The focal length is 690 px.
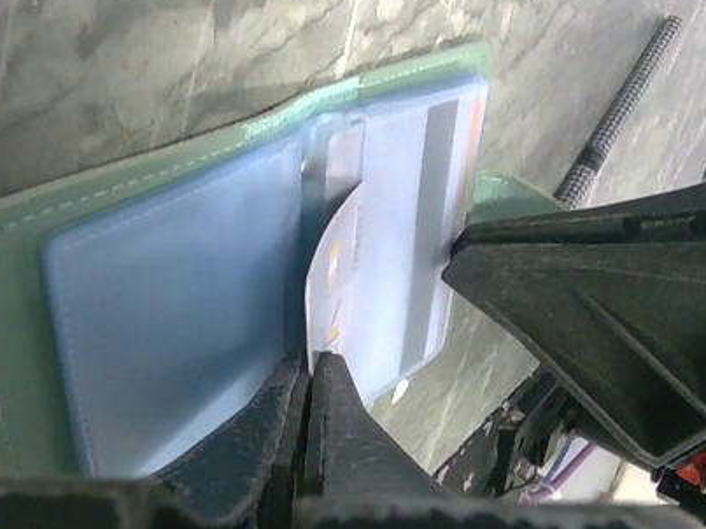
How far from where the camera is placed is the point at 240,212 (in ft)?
0.44

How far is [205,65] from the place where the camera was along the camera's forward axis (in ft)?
0.42

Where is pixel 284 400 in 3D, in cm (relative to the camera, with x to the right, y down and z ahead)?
(-1.1, 2.2, 11.0)

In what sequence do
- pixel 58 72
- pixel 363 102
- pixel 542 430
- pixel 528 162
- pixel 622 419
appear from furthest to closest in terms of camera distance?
pixel 542 430, pixel 528 162, pixel 622 419, pixel 363 102, pixel 58 72

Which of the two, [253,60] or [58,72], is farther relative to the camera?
[253,60]

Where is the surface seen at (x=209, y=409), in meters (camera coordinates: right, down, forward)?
(-0.031, 0.031, 0.145)

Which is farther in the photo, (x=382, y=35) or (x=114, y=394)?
(x=382, y=35)

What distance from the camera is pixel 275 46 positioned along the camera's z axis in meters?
0.14

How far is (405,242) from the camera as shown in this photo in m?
0.19

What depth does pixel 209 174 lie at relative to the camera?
4.91 inches

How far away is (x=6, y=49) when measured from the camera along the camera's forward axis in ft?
0.32

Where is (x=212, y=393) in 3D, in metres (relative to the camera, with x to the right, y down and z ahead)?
(-0.030, 0.027, 0.144)

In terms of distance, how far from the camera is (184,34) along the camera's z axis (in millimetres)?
121

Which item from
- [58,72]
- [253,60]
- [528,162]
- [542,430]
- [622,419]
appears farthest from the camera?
[542,430]

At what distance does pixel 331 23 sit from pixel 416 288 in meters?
0.08

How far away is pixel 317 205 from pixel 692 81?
0.35m

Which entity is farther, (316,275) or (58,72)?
(316,275)

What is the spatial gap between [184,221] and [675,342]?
13.5 cm

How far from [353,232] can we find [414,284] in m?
0.04

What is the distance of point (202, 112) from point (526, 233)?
0.349ft

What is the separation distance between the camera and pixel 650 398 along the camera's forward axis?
0.640 ft

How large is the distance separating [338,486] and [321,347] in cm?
8.5

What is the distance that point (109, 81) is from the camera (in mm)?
113
